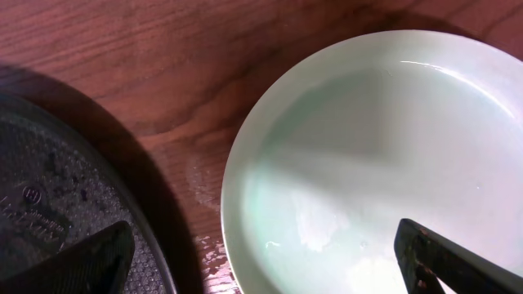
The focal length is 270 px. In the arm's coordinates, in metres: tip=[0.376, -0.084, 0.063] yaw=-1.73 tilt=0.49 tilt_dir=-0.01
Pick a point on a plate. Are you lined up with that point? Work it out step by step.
Plate: pixel (384, 155)
Where the gripper would land: (267, 210)
Error right in the image ≈ 0.070 m
Error up in the image ≈ 0.033 m
Image right, in the arm's axes = (cos(yaw), sin(yaw)) = (cos(-1.73), sin(-1.73)) = (-0.159, -0.987)
Image up, in the arm's axes = (-sin(yaw), cos(yaw)) = (0.987, -0.159)
Move = error right * image right + error up * image up = 0.070 * (-0.159, -0.987) + 0.033 * (0.987, -0.159) = (0.021, -0.074) m
New position = tip + move = (0.376, -0.084) + (0.021, -0.074) = (0.397, -0.158) m
Length of the move = sqrt(0.021^2 + (-0.074)^2) = 0.077 m
Lined up (within 0.02 m)? 0.077 >= 0.02, so no
